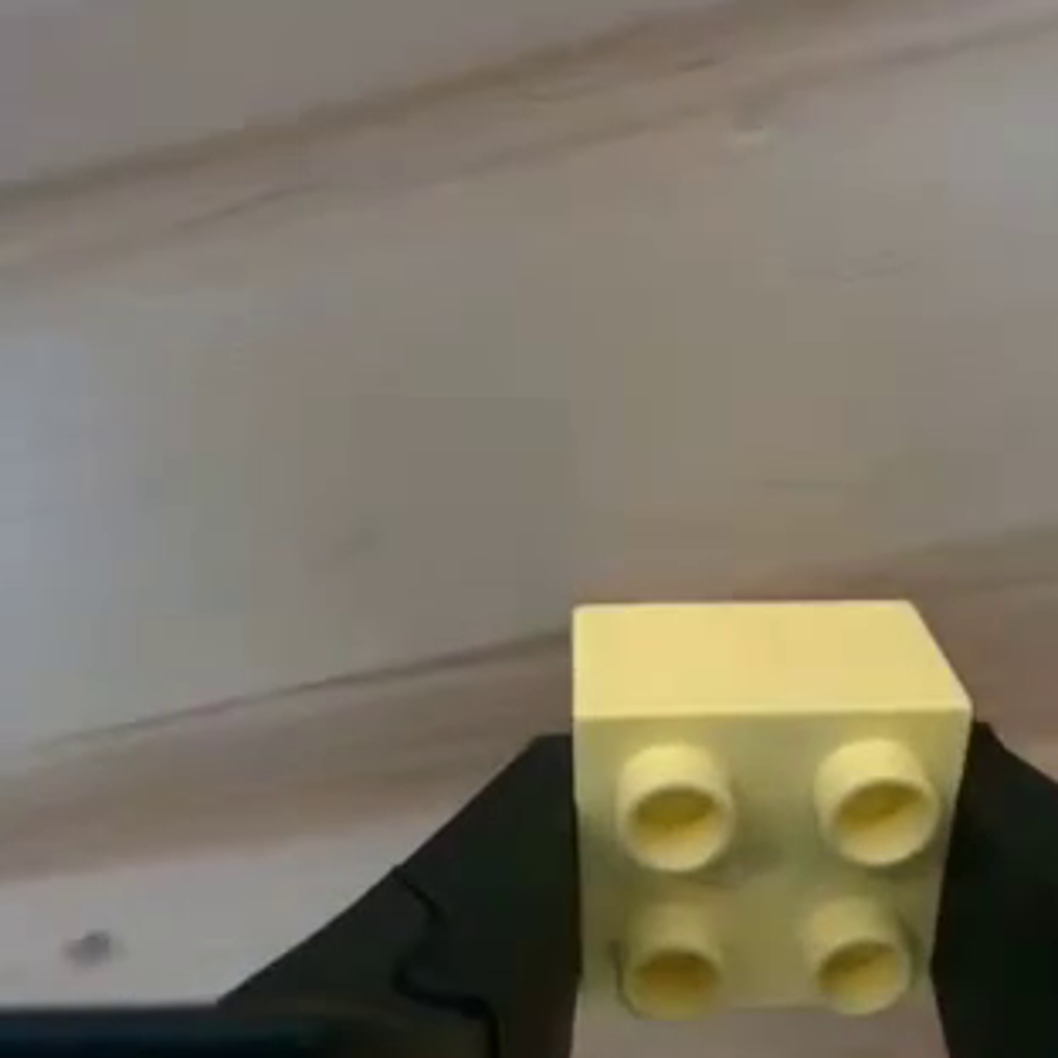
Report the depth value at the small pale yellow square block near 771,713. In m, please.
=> About 0.085 meters
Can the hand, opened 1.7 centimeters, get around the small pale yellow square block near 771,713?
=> No
